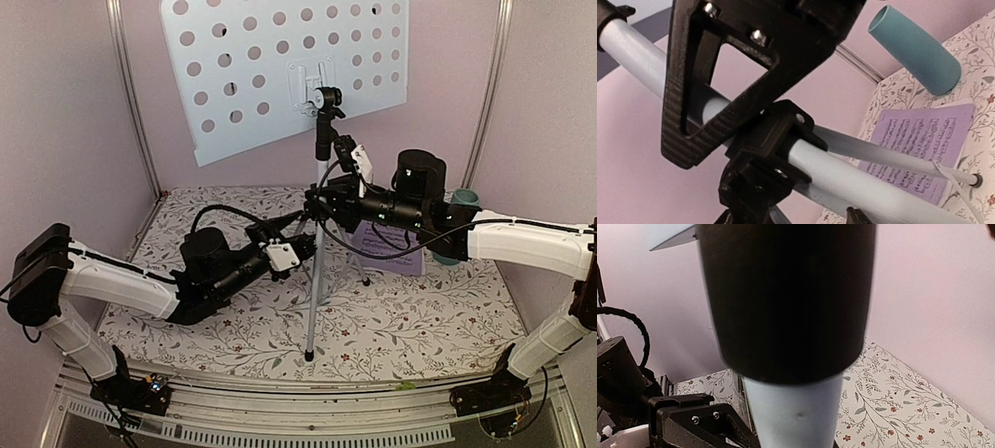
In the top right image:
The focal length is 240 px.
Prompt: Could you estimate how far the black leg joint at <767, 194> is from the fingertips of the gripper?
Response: 19 mm

